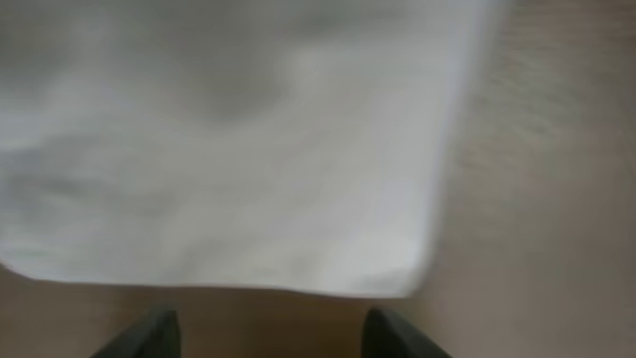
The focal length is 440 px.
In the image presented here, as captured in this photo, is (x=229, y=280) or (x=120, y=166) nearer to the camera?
(x=120, y=166)

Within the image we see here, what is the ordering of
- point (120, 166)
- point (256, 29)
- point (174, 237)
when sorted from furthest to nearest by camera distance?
point (174, 237) → point (120, 166) → point (256, 29)

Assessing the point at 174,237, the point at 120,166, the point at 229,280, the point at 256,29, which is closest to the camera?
the point at 256,29

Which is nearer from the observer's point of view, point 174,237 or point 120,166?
point 120,166

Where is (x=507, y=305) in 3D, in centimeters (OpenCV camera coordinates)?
(9.5, 6.4, 23.6)

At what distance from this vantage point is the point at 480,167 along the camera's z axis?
0.172 meters

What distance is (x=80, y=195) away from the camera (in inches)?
6.68

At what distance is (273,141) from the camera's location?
157mm

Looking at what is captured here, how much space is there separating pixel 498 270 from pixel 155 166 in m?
0.162

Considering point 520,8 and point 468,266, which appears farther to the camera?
point 468,266

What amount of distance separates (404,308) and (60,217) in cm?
17.1

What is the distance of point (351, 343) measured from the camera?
0.256 m

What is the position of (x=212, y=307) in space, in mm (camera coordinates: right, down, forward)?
(-55, 66, 225)

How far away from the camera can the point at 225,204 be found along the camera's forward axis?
177 mm

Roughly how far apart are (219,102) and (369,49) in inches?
2.04

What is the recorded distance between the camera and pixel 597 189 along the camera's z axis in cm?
18.3

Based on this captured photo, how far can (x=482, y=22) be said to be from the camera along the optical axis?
0.133 m

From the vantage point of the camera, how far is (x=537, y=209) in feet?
0.620

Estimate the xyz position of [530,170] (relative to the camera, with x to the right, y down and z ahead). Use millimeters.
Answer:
(79, -4, 174)

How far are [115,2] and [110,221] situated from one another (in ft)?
0.318

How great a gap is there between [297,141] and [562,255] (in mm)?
136

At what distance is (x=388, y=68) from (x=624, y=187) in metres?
0.111

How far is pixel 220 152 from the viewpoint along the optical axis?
0.159 metres
